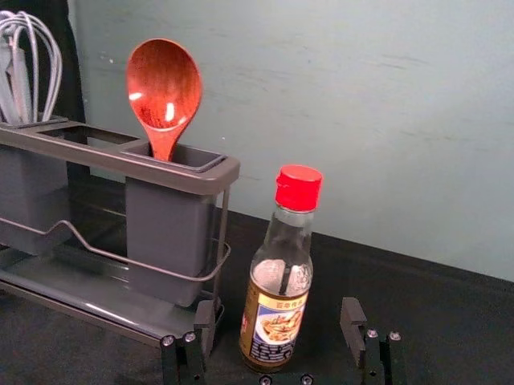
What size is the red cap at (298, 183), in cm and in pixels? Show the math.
Actual size ≈ 3.1 cm
Edges: (293, 210), (302, 166)
Apparent size = √((302 - 293)² + (210 - 166)²) = 45 px
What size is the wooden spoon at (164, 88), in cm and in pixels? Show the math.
Actual size ≈ 6.9 cm
Edges: (143, 42), (183, 129)
Apparent size = √((183 - 143)² + (129 - 42)²) = 96 px
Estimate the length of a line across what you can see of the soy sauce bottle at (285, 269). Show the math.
Actual size ≈ 4.4 cm
Edges: (251, 264), (312, 274)
Apparent size = √((312 - 251)² + (274 - 264)²) = 62 px
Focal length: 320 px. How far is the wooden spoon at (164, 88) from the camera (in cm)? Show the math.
Depth = focal length · actual size / apparent size = 320 · 6.9 / 96 = 23.0 cm
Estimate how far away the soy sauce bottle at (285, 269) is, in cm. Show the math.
Depth = focal length · actual size / apparent size = 320 · 4.4 / 62 = 22.7 cm
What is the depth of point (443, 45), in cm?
61.6
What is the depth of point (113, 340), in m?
0.264
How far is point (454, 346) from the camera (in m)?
0.320
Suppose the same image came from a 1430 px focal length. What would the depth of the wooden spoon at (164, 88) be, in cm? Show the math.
Depth = focal length · actual size / apparent size = 1430 · 6.9 / 96 = 102.8 cm
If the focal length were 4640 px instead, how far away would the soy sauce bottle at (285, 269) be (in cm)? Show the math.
Depth = focal length · actual size / apparent size = 4640 · 4.4 / 62 = 329.3 cm
